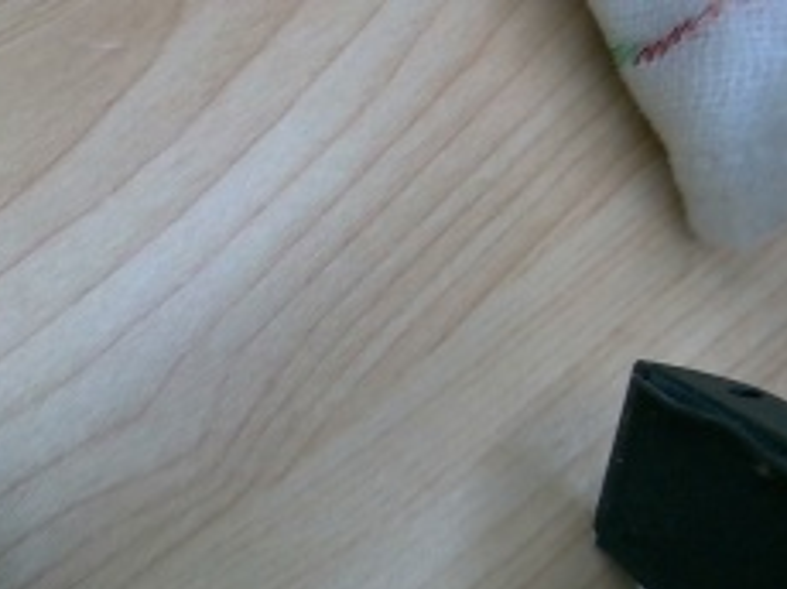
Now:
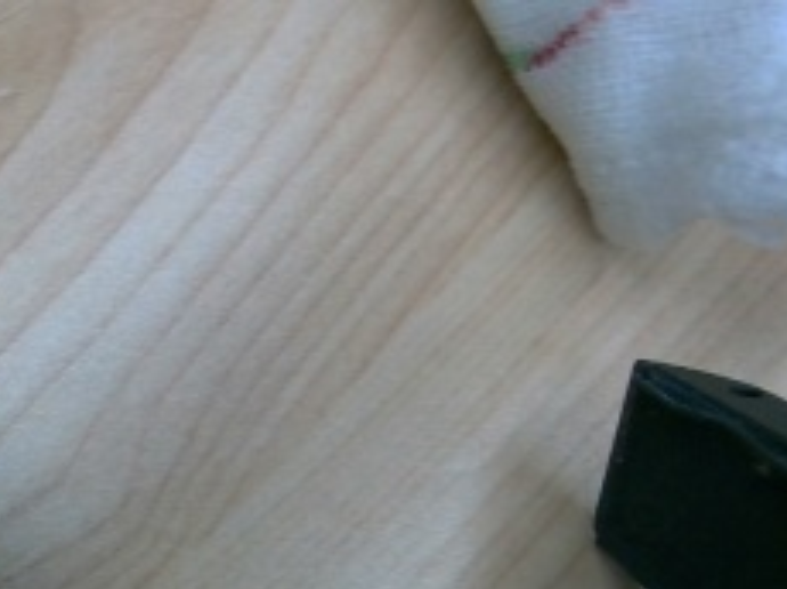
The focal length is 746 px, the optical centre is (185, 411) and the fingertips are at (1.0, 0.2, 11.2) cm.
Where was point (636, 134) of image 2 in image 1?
[744, 130]
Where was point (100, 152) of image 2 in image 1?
[203, 109]
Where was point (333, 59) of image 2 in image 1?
[437, 41]
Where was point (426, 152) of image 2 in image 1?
[522, 138]
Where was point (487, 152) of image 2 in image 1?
[584, 143]
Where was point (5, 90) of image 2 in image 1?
[114, 44]
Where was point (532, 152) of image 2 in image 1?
[629, 146]
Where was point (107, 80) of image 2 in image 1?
[214, 42]
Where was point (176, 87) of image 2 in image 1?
[280, 54]
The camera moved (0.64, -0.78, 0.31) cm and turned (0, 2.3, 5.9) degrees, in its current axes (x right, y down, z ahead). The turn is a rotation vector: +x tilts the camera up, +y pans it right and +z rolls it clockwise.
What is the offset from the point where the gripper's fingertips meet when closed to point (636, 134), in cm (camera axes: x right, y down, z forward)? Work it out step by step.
Same point in image 1: (744, 130)
Lens distortion: small
Without the rotation = (744, 130) rotated by (0, -2.3, -5.9) degrees = (668, 85)
Disparity in y = 85 - 134 = -49 px
Pixels from centre = 85 - 411 = -326 px
Depth = (focal length * move down - pixels from centre * move ahead) / disparity = (746 * (-0.78) - (-326) * 0.31) / (-49) = (-581.88 - (-101.06)) / (-49) = -480.82 / (-49) = 9.8 cm
Right of the camera = (x - centre x) * depth / focal length = (636 - 185) * 9.8 / 746 = 5.9 cm
Down from the camera = (y - centre y) * depth / focal length = (134 - 411) * 9.8 / 746 = -3.6 cm
Offset = (right, down, depth) - fingertips = (5.9, -3.6, 9.8) - (1.0, 0.2, 11.2) = (4.9, -3.8, -1.4) cm
Is that point where the fingertips would close? no
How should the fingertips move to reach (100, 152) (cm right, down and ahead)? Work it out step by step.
Same point in image 1: (203, 109)
Lens distortion: small
Without the rotation = (203, 109) rotated by (0, -2.3, -5.9) degrees = (142, 110)
Disparity in x = 142 - 100 = 42 px
Pixels from centre = 142 - 185 = -43 px
Depth = (focal length * move right - pixels from centre * move ahead) / disparity = (746 * 0.64 - (-43) * 0.31) / 42 = (477.44 - (-13.33)) / 42 = 490.77 / 42 = 11.7 cm
Right of the camera = (x - centre x) * depth / focal length = (100 - 185) * 11.7 / 746 = -1.3 cm
Down from the camera = (y - centre y) * depth / focal length = (152 - 411) * 11.7 / 746 = -4.1 cm
Offset = (right, down, depth) - fingertips = (-1.3, -4.1, 11.7) - (1.0, 0.2, 11.2) = (-2.3, -4.3, 0.5) cm
Is that point where the fingertips would close? no
